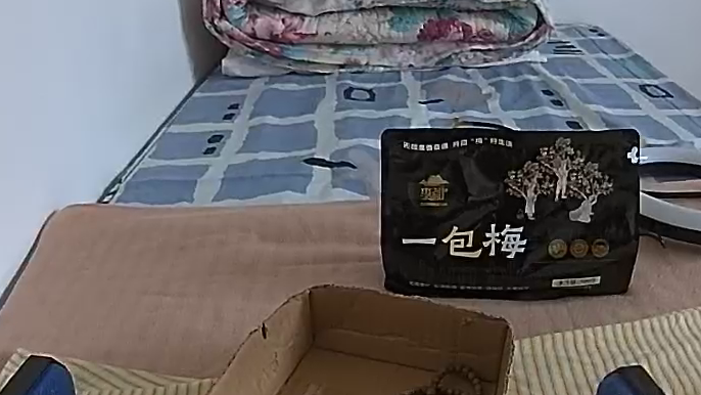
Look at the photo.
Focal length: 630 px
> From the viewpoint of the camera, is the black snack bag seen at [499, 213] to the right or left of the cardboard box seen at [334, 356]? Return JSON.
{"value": "right"}
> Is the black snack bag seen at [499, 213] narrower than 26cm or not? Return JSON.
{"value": true}
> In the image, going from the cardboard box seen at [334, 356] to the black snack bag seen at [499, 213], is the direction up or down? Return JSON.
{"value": "up"}
